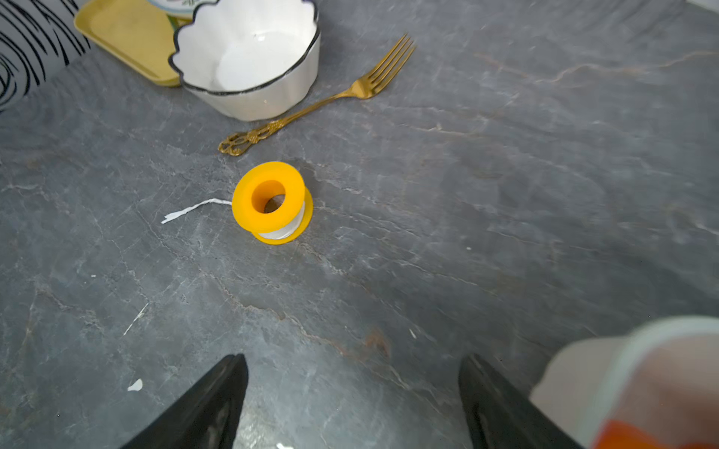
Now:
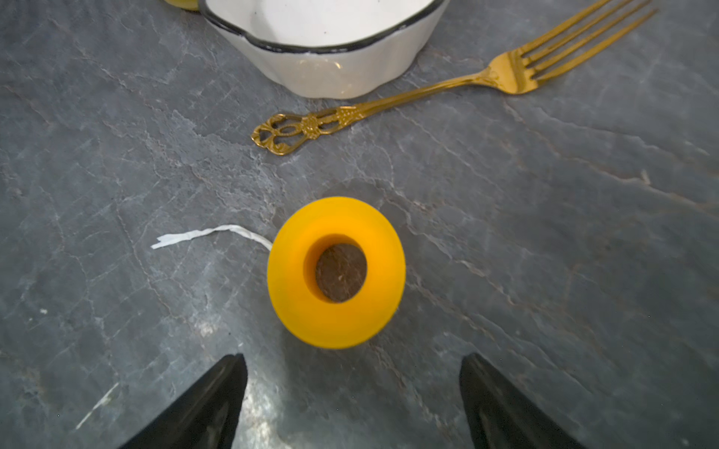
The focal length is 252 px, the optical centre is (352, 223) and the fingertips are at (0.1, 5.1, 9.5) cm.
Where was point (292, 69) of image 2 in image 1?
[237, 106]
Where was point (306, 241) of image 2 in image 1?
[251, 187]
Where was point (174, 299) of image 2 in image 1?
[179, 248]
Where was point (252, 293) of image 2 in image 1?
[227, 234]
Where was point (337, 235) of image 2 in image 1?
[268, 181]
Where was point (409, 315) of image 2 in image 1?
[320, 223]
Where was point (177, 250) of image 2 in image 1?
[178, 221]
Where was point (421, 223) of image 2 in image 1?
[322, 174]
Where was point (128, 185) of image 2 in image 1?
[142, 192]
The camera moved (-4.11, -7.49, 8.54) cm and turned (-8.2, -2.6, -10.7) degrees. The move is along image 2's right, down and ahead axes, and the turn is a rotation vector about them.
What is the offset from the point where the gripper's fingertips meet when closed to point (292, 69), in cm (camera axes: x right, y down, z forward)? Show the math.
Same point in image 1: (237, 106)
Lens distortion: small, but non-square pixels can throw off triangulation
Depth ≈ 11.9 cm
Right of the camera ≈ -2.8 cm
Down from the camera ≈ -6.8 cm
From the fingertips = (right, down, depth) - fingertips = (-2.8, -6.8, 11.9) - (0.1, 5.1, 9.5) = (-2.9, -11.9, 2.4) cm
Is that point where the fingertips would close? no
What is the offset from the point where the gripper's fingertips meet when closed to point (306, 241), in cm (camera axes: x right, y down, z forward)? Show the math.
Same point in image 1: (251, 187)
Lens distortion: small
Corrected for the turn = (251, 187) rotated by (8.2, 2.6, 10.7) degrees = (273, 133)
Disparity in y = 133 - 241 = -108 px
Pixels from centre = 133 - 223 = -90 px
Depth = (focal length · move down - pixels from centre · move ahead) / disparity = (252 · (-7.49) - (-90) · 8.54) / (-108) = (-1887.48 - (-768.6)) / (-108) = -1118.88 / (-108) = 10.4 cm
Right of the camera = (x - centre x) · depth / focal length = (306 - 352) · 10.4 / 252 = -1.9 cm
Down from the camera = (y - centre y) · depth / focal length = (241 - 223) · 10.4 / 252 = 0.7 cm
From the fingertips = (right, down, depth) - fingertips = (-1.9, 0.7, 10.4) - (0.1, 5.1, 9.5) = (-2.0, -4.4, 0.9) cm
Is that point where the fingertips would close? no
